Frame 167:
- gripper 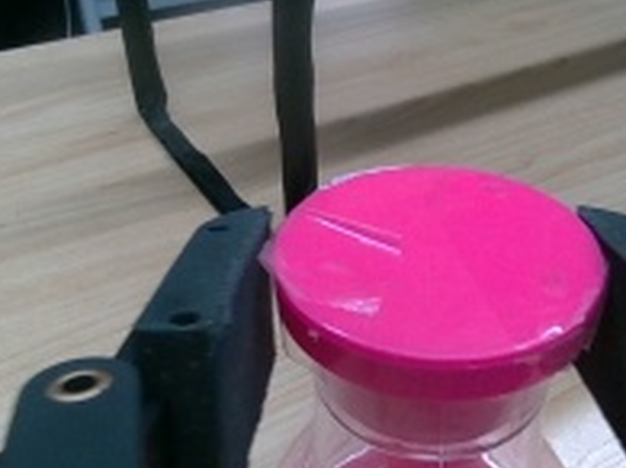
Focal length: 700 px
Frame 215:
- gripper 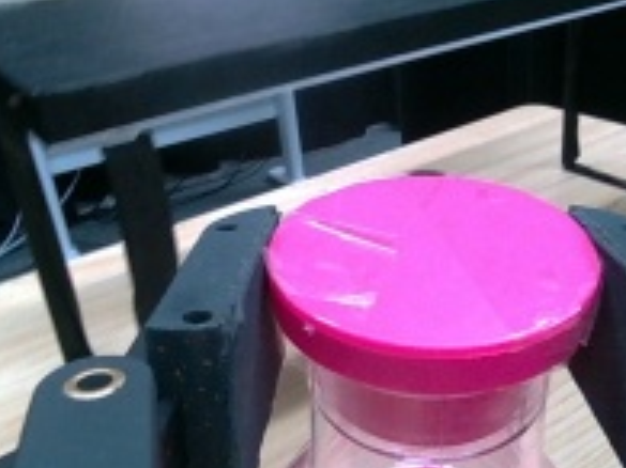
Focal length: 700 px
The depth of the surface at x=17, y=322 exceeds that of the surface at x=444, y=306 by 43 cm.
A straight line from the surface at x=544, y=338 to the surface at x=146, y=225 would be 16 cm long.
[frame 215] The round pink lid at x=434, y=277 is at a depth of 8 cm.
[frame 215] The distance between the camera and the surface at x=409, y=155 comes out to 72 cm.
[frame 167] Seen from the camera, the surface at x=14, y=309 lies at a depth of 27 cm.
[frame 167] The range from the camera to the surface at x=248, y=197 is 33 cm.
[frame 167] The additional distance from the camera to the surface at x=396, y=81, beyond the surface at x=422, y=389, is 36 cm.
